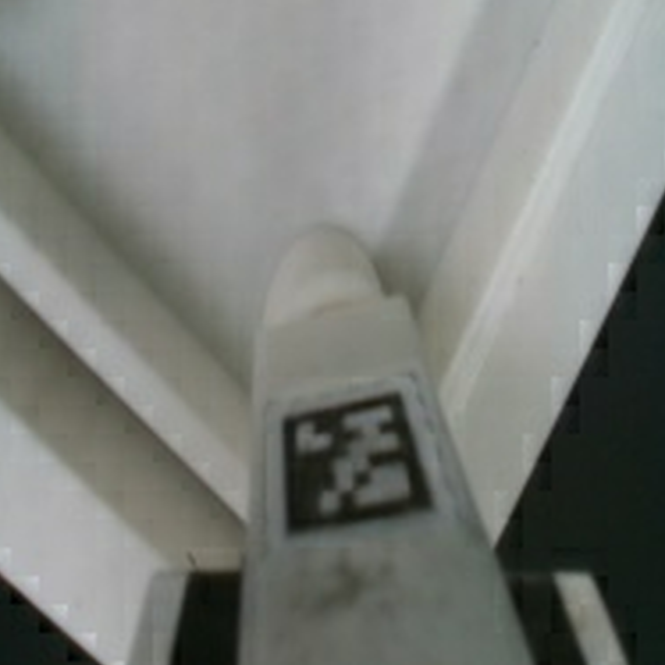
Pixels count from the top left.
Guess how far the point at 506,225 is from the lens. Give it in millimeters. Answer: 128 millimeters
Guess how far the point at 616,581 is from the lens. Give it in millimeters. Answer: 181 millimeters
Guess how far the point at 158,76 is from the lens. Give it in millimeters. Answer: 134 millimeters
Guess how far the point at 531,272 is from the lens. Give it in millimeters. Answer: 128 millimeters
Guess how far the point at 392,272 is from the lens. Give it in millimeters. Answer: 150 millimeters
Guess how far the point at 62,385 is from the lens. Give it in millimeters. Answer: 126 millimeters
